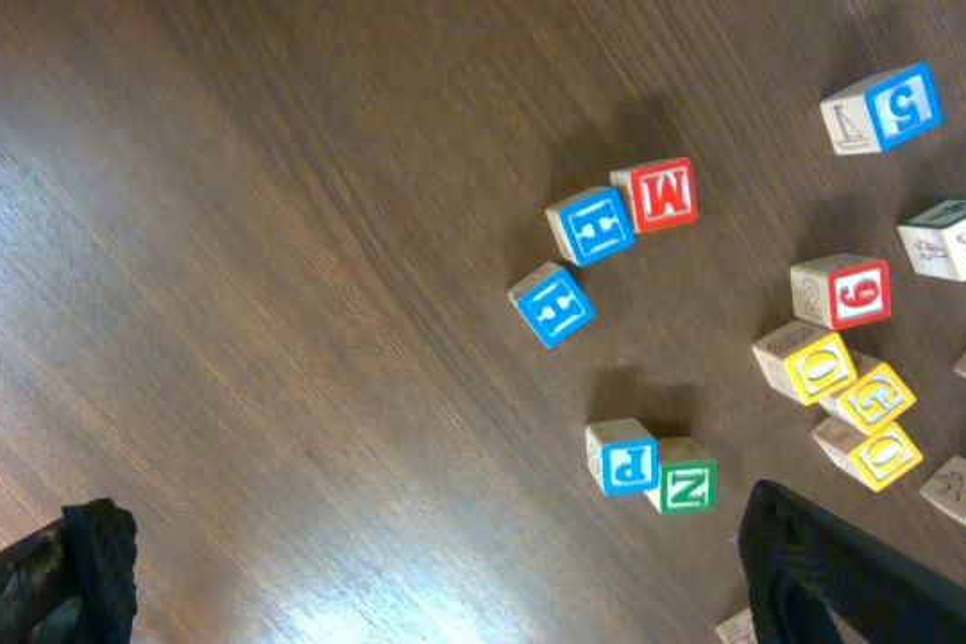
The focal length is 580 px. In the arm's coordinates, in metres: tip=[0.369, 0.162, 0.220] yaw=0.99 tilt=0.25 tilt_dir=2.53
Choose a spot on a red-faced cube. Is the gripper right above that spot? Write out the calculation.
Red-faced cube: at (841, 288)
Where the gripper would land: (414, 298)
Offset right in the image: about 0.213 m
Offset up in the image: about 0.012 m
Image right, in the arm's axes = (cos(yaw), sin(yaw)) = (cos(0.99), sin(0.99)) = (0.549, 0.836)
Image up, in the arm's axes = (-sin(yaw), cos(yaw)) = (-0.836, 0.549)
Move = offset right * image right + offset up * image up = 0.213 * (0.549, 0.836) + 0.012 * (-0.836, 0.549) = (0.107, 0.185) m
Target = tip + move = (0.369, 0.162) + (0.107, 0.185) = (0.476, 0.347) m
Distance to move = sqrt(0.107^2 + 0.185^2) = 0.214 m
Lined up (within 0.02 m)? 0.214 >= 0.02, so no
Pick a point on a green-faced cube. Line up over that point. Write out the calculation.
Green-faced cube: at (682, 494)
Where the gripper would land: (414, 298)
Offset right in the image: about 0.146 m
Offset up in the image: about -0.102 m
Image right, in the arm's axes = (cos(yaw), sin(yaw)) = (cos(0.99), sin(0.99)) = (0.549, 0.836)
Image up, in the arm's axes = (-sin(yaw), cos(yaw)) = (-0.836, 0.549)
Move = offset right * image right + offset up * image up = 0.146 * (0.549, 0.836) + (-0.102) * (-0.836, 0.549) = (0.165, 0.066) m
Target = tip + move = (0.369, 0.162) + (0.165, 0.066) = (0.534, 0.228) m
Distance to move = sqrt(0.165^2 + 0.066^2) = 0.178 m
Lined up to begin with (within 0.02 m)? 0.178 >= 0.02, so no
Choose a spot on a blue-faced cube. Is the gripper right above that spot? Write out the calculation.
Blue-faced cube: at (551, 303)
Where the gripper would land: (414, 298)
Offset right in the image: about 0.069 m
Offset up in the image: about 0.003 m
Image right, in the arm's axes = (cos(yaw), sin(yaw)) = (cos(0.99), sin(0.99)) = (0.549, 0.836)
Image up, in the arm's axes = (-sin(yaw), cos(yaw)) = (-0.836, 0.549)
Move = offset right * image right + offset up * image up = 0.069 * (0.549, 0.836) + 0.003 * (-0.836, 0.549) = (0.035, 0.059) m
Target = tip + move = (0.369, 0.162) + (0.035, 0.059) = (0.404, 0.221) m
Distance to move = sqrt(0.035^2 + 0.059^2) = 0.069 m
Lined up (within 0.02 m)? 0.069 >= 0.02, so no
